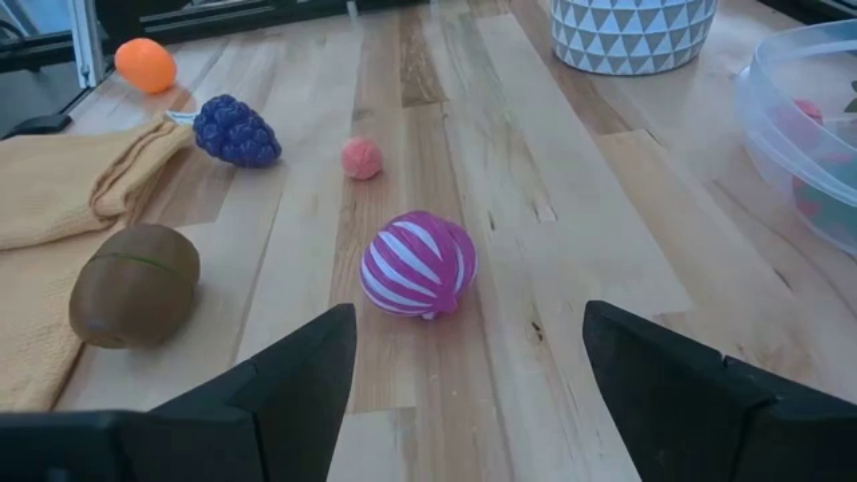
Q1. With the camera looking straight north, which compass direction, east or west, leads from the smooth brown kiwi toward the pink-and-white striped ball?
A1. east

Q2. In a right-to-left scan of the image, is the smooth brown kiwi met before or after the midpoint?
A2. after

